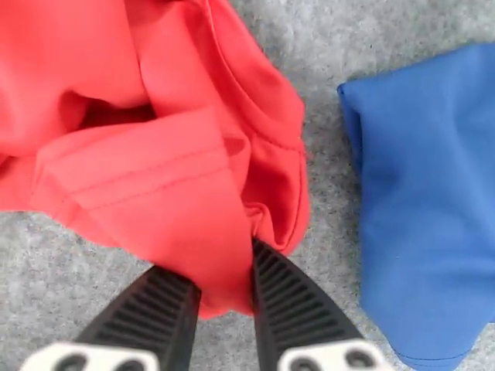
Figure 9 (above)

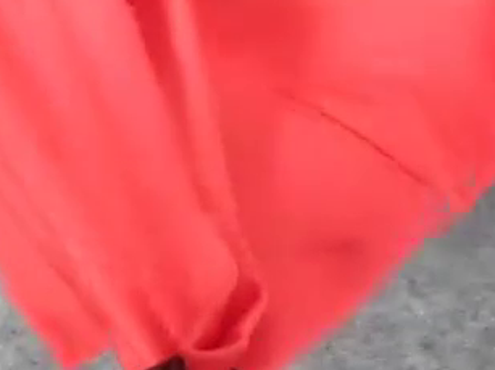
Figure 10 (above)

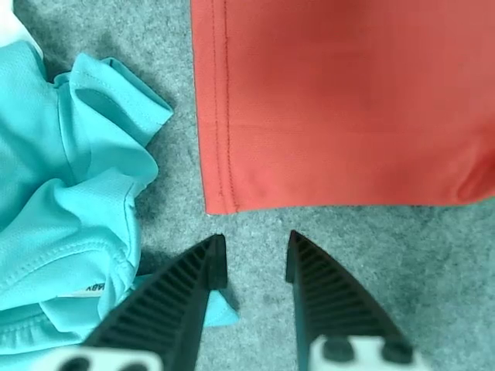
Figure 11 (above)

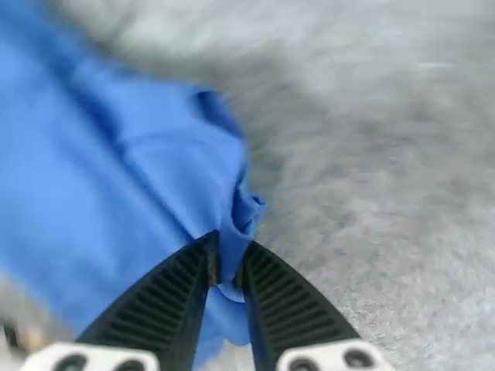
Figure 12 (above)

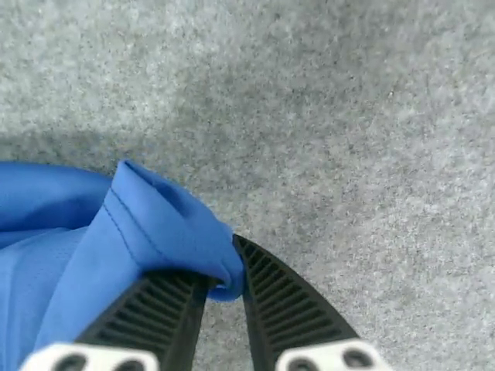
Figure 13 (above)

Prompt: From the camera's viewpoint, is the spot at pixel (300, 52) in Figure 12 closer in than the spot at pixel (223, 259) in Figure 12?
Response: no

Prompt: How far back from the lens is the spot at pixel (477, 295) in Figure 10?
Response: Its depth is about 22.6 centimeters.

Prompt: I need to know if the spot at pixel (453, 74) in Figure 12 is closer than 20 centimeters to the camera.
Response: yes

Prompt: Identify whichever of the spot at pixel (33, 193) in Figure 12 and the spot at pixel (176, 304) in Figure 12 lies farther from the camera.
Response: Farther: the spot at pixel (33, 193) in Figure 12

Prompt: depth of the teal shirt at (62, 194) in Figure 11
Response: Maybe 18.1 centimeters.

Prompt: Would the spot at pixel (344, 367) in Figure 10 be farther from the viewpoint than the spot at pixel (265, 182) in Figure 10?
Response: yes

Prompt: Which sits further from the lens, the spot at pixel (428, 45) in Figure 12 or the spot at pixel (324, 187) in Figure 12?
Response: Farther: the spot at pixel (324, 187) in Figure 12

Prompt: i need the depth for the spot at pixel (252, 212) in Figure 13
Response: Around 17.7 centimeters.

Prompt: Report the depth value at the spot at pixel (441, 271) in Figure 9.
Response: I'd say 18.1 centimeters.

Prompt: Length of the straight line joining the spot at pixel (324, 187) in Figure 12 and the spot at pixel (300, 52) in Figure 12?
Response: About 6.7 centimeters apart.

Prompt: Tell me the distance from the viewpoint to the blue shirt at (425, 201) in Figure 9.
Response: The camera is 17.0 centimeters from the blue shirt at (425, 201) in Figure 9.

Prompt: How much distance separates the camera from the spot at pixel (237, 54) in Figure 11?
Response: The spot at pixel (237, 54) in Figure 11 sits about 19.9 centimeters away.

